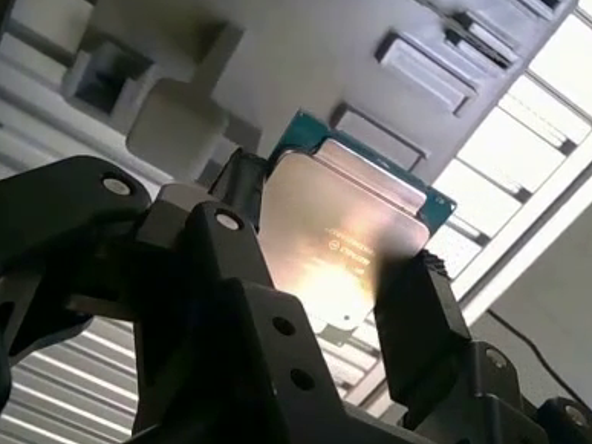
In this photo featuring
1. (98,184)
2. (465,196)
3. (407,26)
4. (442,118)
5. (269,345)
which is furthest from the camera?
(465,196)

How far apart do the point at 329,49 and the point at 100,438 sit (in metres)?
0.370

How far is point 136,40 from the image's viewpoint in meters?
0.340

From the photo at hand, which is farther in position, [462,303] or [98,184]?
[462,303]

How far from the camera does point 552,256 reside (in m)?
1.373

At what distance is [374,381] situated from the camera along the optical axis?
0.464m

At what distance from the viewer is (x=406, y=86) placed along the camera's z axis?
0.346m

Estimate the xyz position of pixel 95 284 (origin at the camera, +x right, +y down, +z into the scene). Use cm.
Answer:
(-3.3, 1.0, 10.0)

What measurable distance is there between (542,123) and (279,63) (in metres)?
0.163

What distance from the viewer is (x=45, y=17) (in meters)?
0.340

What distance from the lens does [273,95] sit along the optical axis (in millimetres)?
353

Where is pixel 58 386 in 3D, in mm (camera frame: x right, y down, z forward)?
(-186, 130, 474)

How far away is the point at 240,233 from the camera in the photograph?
106mm

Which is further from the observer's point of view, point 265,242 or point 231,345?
point 265,242

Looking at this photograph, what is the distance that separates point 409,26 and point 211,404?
0.960 feet

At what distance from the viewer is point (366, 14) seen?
0.330m

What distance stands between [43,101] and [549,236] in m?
0.331

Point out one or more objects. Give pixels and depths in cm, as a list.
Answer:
- cpu (346, 230): 13.7 cm
